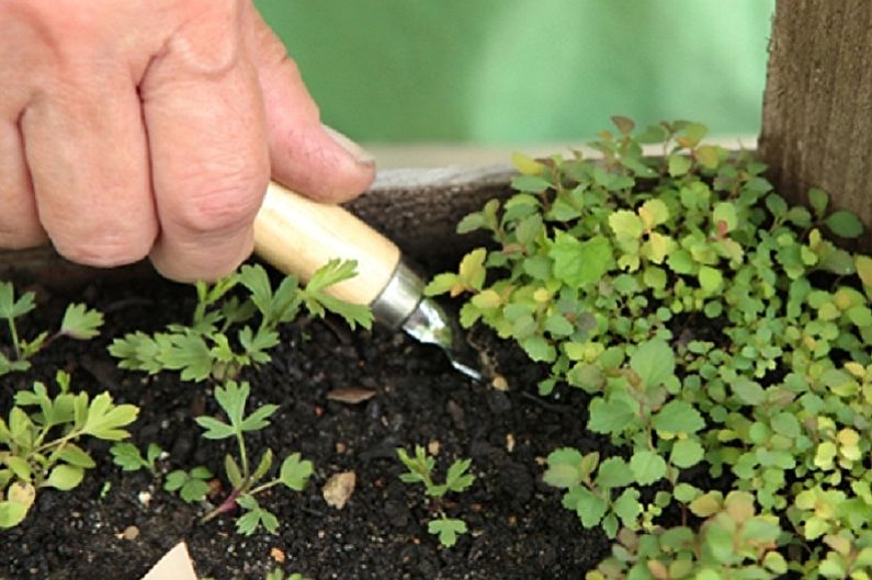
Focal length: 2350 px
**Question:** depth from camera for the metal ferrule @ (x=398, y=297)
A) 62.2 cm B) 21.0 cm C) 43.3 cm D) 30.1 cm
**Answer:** C) 43.3 cm

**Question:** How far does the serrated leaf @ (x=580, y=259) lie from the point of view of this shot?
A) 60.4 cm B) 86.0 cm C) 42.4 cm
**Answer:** C) 42.4 cm

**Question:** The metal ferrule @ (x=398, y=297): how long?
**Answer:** 1.1 cm

